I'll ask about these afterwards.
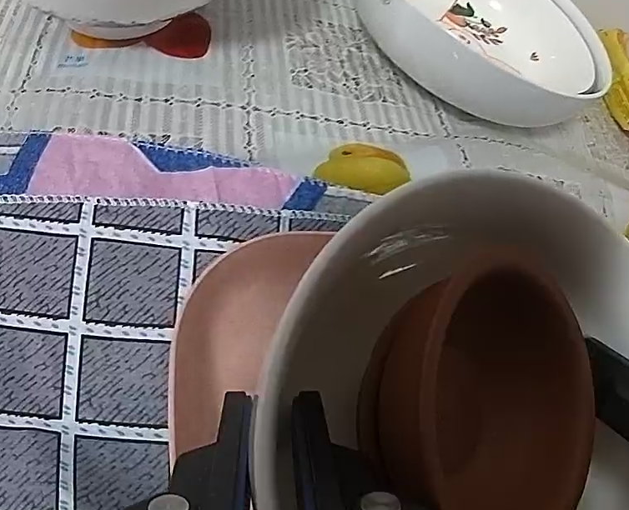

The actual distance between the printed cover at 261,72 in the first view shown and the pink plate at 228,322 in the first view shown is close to 162 mm.
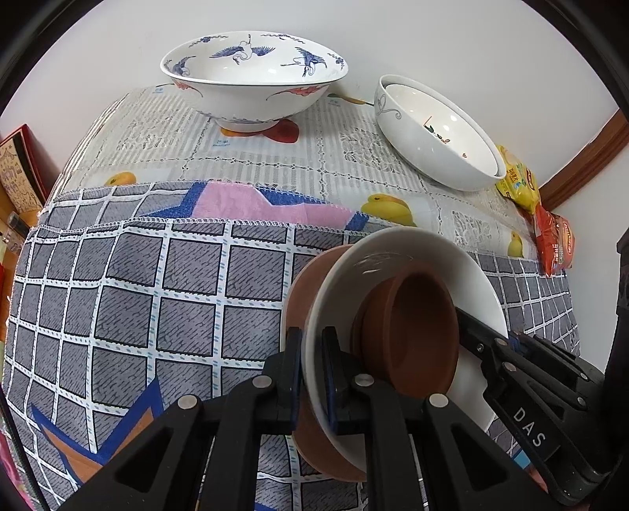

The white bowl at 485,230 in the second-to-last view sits 126 mm from the camera.
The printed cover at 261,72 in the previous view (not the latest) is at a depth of 280 mm.
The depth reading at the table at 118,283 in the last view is 118 mm.
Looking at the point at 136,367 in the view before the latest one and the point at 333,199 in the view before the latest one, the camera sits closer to the point at 136,367 in the view before the latest one.
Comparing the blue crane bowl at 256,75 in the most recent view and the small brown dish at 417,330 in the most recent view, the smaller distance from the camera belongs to the small brown dish.
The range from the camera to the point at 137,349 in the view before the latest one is 188 mm.
